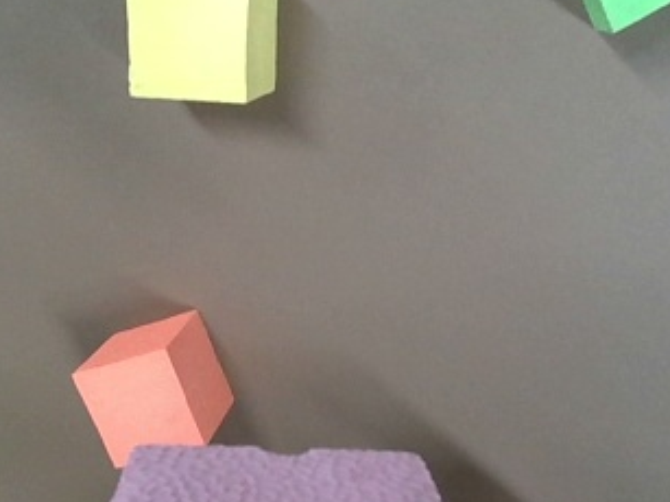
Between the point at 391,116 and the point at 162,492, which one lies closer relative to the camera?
the point at 162,492

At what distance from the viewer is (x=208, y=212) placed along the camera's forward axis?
1.603 feet

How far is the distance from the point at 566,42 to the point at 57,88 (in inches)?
10.99

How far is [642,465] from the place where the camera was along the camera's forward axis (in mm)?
485

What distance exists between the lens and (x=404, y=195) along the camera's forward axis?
0.47 m

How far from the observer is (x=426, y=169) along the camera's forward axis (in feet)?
1.51

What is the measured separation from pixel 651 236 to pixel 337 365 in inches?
7.48

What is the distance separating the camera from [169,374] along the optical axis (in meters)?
0.45

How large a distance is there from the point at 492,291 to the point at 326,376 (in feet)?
0.36

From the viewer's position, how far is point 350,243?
18.85 inches

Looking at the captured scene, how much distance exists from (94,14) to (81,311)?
176 mm

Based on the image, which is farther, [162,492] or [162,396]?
[162,396]

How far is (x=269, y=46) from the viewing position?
0.44 m

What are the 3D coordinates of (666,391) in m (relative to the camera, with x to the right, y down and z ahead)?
(0.186, 0.079, 0.471)

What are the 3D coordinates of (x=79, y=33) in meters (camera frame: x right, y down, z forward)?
(-0.141, -0.120, 0.473)

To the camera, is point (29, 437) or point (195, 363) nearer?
point (195, 363)

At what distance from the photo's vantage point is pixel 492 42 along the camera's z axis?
1.437 ft
